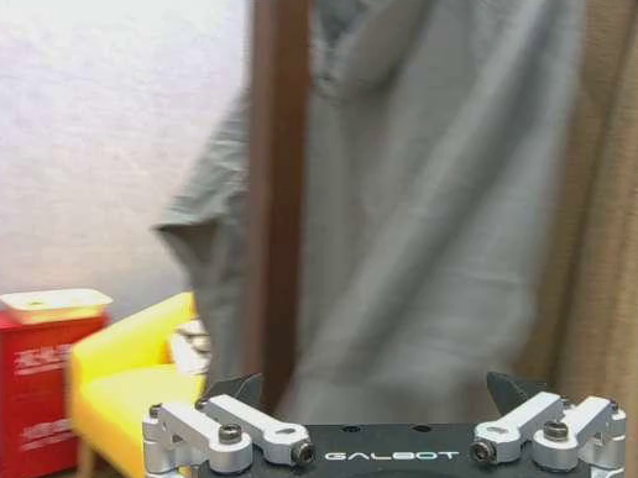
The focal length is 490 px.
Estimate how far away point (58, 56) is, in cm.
166.6
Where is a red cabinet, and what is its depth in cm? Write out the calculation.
Pixel: (26, 399)
Opposite edges: (44, 322), (44, 474)
Span in the image = 474 - 322 = 152 px
Actual span ≈ 53.3 cm
Depth = focal length · actual span / span in the image = 490 · 53.3 / 152 = 171.8 cm
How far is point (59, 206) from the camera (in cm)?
175.0
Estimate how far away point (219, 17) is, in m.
2.06
